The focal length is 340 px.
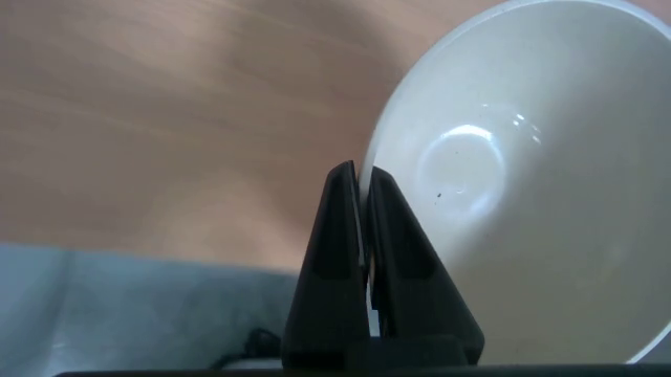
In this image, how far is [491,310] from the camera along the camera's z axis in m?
0.156

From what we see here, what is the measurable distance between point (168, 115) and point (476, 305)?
166mm

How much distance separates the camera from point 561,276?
15.6 cm

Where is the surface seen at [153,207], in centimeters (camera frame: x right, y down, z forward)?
(-7.6, 0.6, 14.1)

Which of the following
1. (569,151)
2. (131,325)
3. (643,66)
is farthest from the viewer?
(131,325)

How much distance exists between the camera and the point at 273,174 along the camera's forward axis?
0.543 feet

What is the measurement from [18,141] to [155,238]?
62 mm

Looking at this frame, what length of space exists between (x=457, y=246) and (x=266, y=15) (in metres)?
0.160

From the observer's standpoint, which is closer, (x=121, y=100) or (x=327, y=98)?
(x=121, y=100)

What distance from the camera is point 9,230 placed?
0.124 meters

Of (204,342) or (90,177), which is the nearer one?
(90,177)

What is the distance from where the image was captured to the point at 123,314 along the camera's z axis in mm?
777

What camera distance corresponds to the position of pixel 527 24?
0.119m

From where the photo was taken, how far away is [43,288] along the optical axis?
63.2 cm

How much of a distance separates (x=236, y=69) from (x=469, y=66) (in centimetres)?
11.0

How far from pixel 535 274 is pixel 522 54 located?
0.328ft

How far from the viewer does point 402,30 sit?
0.223m

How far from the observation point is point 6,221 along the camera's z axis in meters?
0.122

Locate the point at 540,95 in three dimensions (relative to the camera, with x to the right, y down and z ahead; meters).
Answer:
(0.091, -0.043, 0.149)

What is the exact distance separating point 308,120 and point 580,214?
0.140 meters

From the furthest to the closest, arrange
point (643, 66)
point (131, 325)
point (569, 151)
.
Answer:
point (131, 325) > point (569, 151) > point (643, 66)

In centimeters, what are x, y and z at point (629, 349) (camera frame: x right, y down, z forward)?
(11.4, 6.1, 13.0)

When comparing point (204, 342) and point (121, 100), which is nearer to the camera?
point (121, 100)
